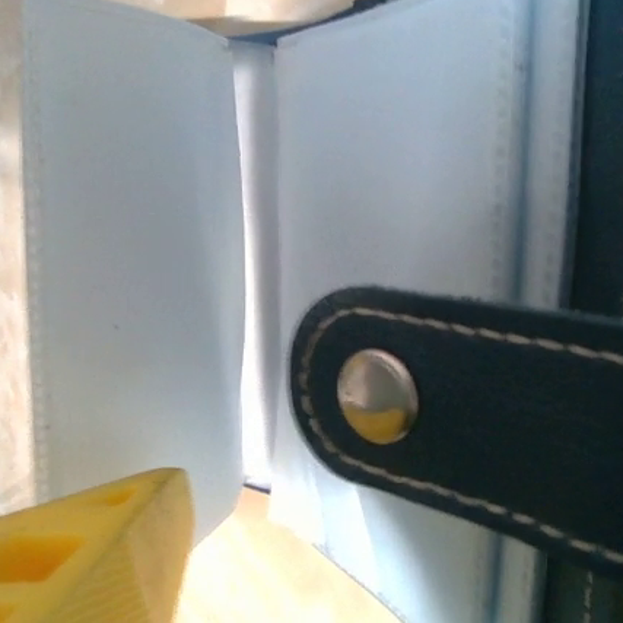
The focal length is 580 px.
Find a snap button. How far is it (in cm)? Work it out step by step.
Position in the image: (377, 393)
Edge pixels: (362, 350), (392, 440)
Size in pixels = √((392 − 362)² + (440 − 350)²) = 95 px
True size ≈ 1.1 cm
Distance = focal length × true size ÷ size in pixels = 580 × 1.1 ÷ 95 = 6.7 cm
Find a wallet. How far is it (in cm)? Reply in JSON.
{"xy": [435, 177], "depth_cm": 8.3}
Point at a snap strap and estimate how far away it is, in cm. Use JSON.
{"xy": [571, 432], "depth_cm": 5.4}
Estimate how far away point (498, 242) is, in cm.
7.6
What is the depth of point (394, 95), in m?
0.087
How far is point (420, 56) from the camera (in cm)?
8.3
